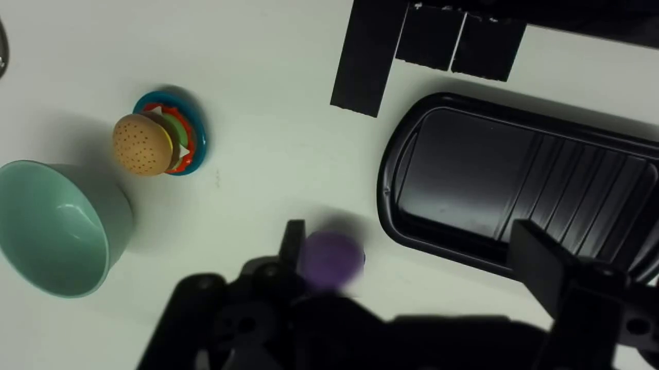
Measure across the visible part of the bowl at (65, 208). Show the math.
Actual size ≈ 16.0 cm
Edge pixels: (66, 164), (66, 297)
Size in pixels = 297 − 164 = 133 px
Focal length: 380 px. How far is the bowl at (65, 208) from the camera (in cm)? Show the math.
Depth = focal length × actual size / size in pixels = 380 × 16.0 / 133 = 45.7 cm
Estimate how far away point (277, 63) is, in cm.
38.6
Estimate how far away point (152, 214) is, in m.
0.488
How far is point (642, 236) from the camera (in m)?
0.348
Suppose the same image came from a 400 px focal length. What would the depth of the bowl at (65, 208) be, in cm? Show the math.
Depth = focal length × actual size / size in pixels = 400 × 16.0 / 133 = 48.1 cm
